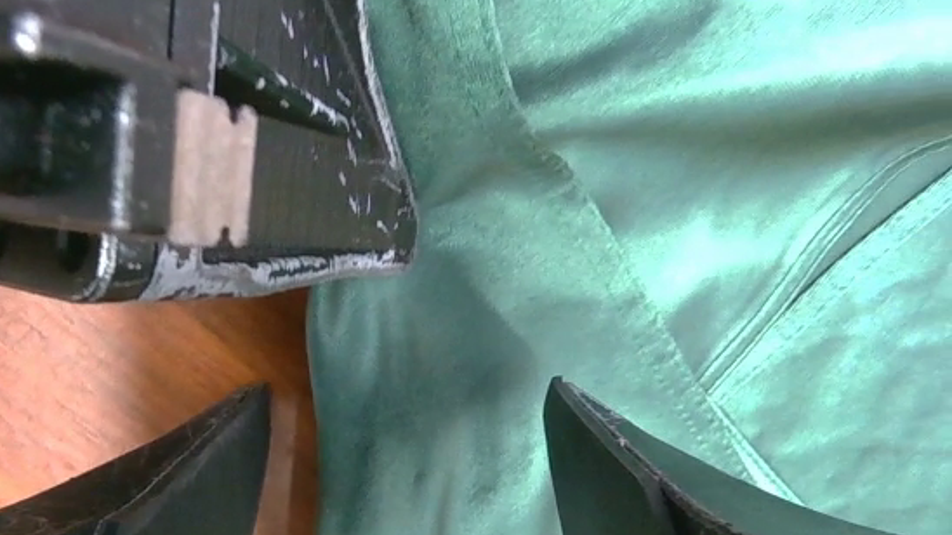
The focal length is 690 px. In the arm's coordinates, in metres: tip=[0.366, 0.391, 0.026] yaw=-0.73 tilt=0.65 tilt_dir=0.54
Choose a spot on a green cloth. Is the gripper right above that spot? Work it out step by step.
Green cloth: pixel (671, 99)
Spot straight below the gripper: (397, 386)
Gap right in the image ≈ 0.053 m
Gap up in the image ≈ 0.062 m
Image right, in the arm's axes = (cos(yaw), sin(yaw)) = (cos(-0.73), sin(-0.73)) = (0.745, -0.667)
Image up, in the arm's axes = (-sin(yaw), cos(yaw)) = (0.667, 0.745)
Move = gap right × image right + gap up × image up = 0.053 × (0.745, -0.667) + 0.062 × (0.667, 0.745) = (0.081, 0.011) m
Target = tip + move = (0.366, 0.391) + (0.081, 0.011) = (0.447, 0.402) m
Distance to move = √(0.081² + 0.011²) = 0.082 m
Lined up (within 0.02 m)? 0.082 ≥ 0.02, so no
